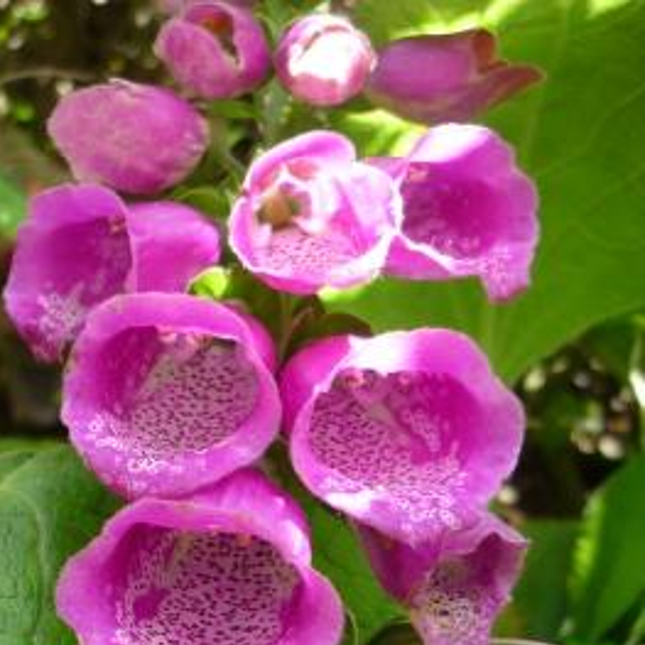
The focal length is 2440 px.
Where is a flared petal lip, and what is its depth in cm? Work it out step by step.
Position in the image: (207, 516)
Opposite edges: (57, 597), (327, 580)
Size in pixels = √((327 − 57)² + (597 − 580)²) = 271 px
Actual size ≈ 3.2 cm
Depth = focal length × actual size / size in pixels = 2440 × 3.2 / 271 = 28.8 cm
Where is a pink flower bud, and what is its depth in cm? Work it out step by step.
Position in the image: (447, 77)
Opposite edges: (369, 82), (540, 72)
Size in pixels = √((540 − 369)² + (82 − 72)²) = 171 px
Actual size ≈ 2.3 cm
Depth = focal length × actual size / size in pixels = 2440 × 2.3 / 171 = 32.8 cm
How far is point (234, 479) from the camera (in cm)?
29.6
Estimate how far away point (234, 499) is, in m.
0.29
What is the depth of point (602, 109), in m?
0.40
